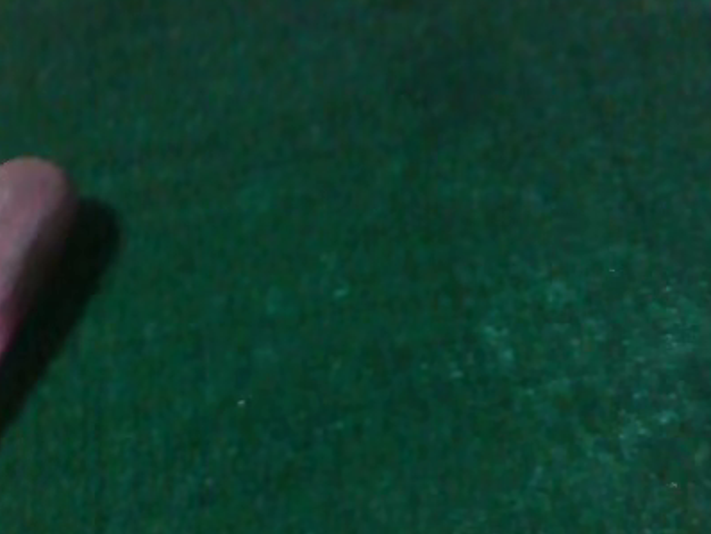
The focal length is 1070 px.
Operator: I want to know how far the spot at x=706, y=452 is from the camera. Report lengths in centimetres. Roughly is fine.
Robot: The camera is 41cm from the spot at x=706, y=452.
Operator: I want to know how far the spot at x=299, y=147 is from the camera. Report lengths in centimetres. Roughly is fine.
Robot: The camera is 52cm from the spot at x=299, y=147.
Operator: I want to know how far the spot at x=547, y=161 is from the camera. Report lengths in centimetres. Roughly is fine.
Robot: The camera is 51cm from the spot at x=547, y=161.
